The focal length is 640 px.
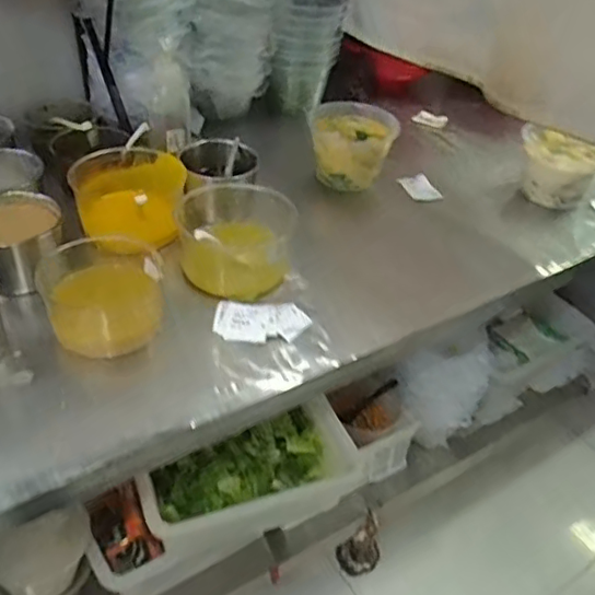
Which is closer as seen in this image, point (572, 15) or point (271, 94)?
point (572, 15)

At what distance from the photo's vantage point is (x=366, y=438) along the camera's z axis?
4.858 ft

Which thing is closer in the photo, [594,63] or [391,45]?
[594,63]

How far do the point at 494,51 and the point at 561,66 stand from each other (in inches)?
6.39

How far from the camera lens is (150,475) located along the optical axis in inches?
44.54

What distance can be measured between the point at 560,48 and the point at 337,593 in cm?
120.2

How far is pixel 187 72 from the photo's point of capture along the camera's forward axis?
50.35 inches

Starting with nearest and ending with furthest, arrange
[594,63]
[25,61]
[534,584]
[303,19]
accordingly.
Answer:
[594,63] → [25,61] → [303,19] → [534,584]

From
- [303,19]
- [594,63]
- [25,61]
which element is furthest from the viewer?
[303,19]

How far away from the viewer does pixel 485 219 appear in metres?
1.34

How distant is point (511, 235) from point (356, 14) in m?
0.64

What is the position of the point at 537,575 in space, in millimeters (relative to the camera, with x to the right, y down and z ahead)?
(643, 746, 1708)

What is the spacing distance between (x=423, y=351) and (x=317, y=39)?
734 millimetres

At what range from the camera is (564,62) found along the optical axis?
1.14 meters

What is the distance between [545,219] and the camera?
4.021 ft

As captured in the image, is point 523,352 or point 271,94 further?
point 523,352

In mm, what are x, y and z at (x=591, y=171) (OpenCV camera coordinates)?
(547, -235, 1187)

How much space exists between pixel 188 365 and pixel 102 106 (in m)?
0.64

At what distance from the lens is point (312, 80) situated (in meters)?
1.46

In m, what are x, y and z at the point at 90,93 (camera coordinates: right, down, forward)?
(-0.411, -0.404, 1.263)

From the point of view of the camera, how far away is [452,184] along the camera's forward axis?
139.4 cm

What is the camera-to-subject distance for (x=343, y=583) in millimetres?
1433

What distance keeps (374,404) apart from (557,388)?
63.0cm
